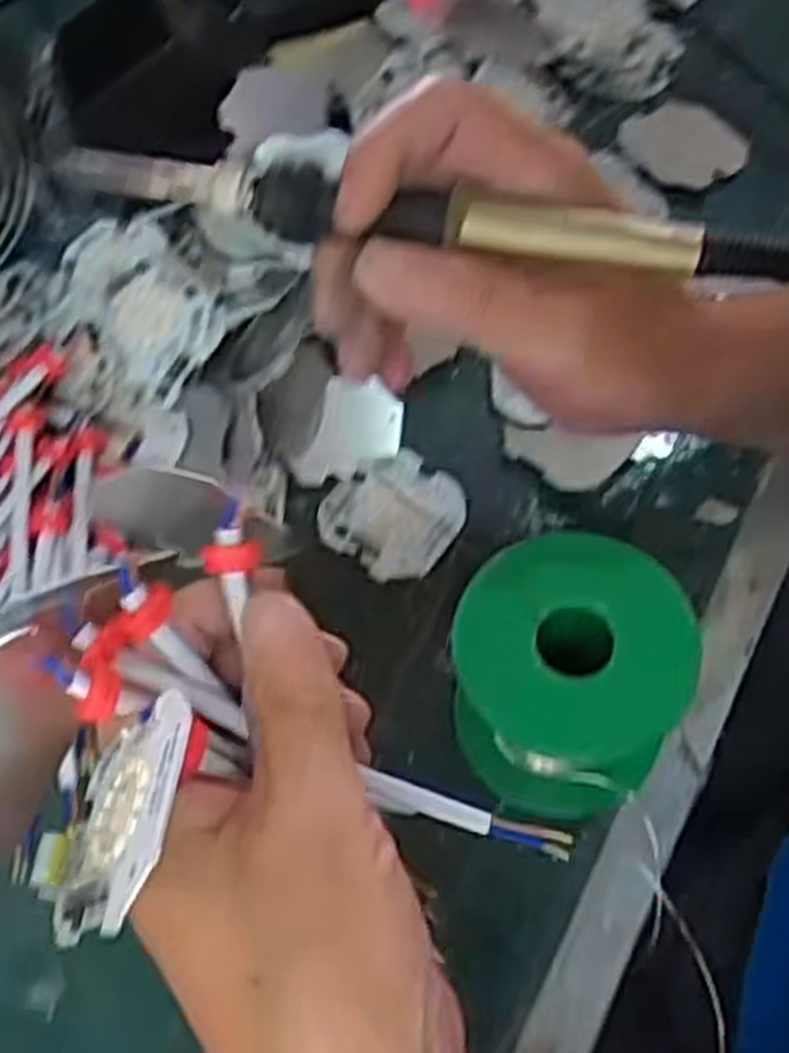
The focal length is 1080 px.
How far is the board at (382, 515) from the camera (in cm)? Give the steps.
Edges: (339, 480), (444, 554)
Actual span ≈ 4.8 cm
Span in pixels = √((444 − 339)² + (554 − 480)²) = 128 px
Distance = focal length × actual span / span in pixels = 1080 × 4.8 / 128 = 40.5 cm
